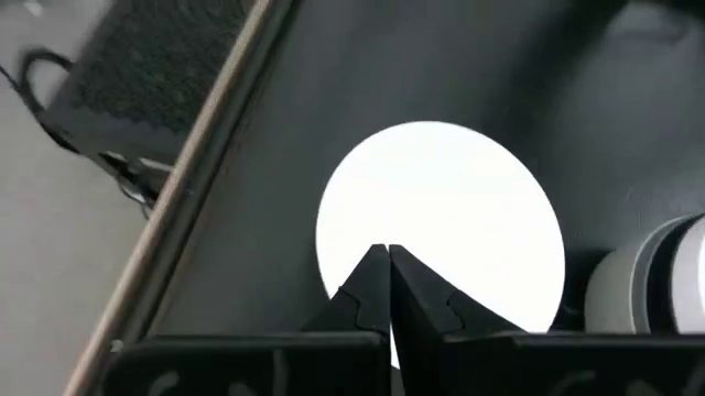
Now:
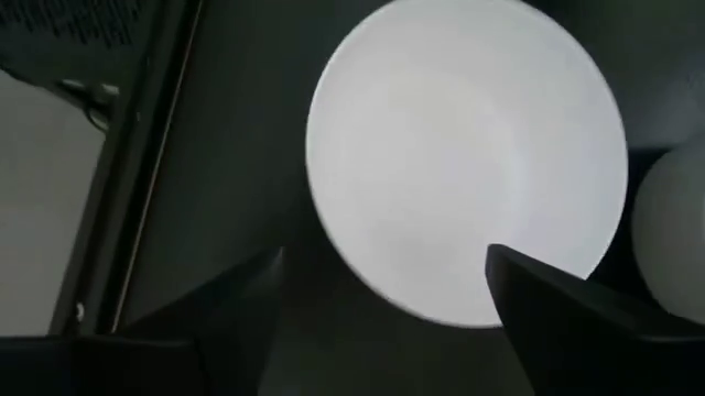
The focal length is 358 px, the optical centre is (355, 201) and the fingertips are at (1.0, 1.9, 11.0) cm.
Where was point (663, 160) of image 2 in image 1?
[608, 256]
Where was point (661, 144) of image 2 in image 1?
[608, 244]
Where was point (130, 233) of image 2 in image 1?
[159, 298]
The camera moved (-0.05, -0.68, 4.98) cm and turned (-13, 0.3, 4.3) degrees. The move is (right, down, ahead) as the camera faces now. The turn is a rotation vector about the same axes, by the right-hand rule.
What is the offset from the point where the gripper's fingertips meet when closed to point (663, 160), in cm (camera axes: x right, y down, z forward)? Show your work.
Same point in image 1: (608, 256)
Lens distortion: small
With the camera's turn undone = (608, 256) rotated by (13, -0.3, -4.3) degrees = (605, 155)
Disparity in x = 605 - 663 = -58 px
Pixels from centre = 605 - 355 = 250 px
Depth = (focal length * move right - pixels from centre * move ahead) / disparity = (358 * (-0.05) - 250 * 4.98) / (-58) = (-17.9 - 1245) / (-58) = -1262.9 / (-58) = 21.8 cm
Right of the camera ~ 19.1 cm
Down from the camera ~ -2.6 cm
From the fingertips = (right, down, depth) - fingertips = (19.1, -2.6, 21.8) - (1.0, 1.9, 11.0) = (18.1, -4.5, 10.8) cm
Between the fingers? no
